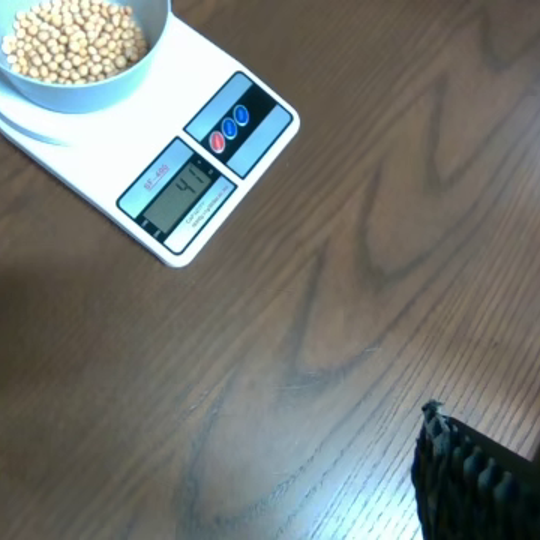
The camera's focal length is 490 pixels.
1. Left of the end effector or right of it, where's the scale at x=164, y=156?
Left.
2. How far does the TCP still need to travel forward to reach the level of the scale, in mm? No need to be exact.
Around 264 mm.
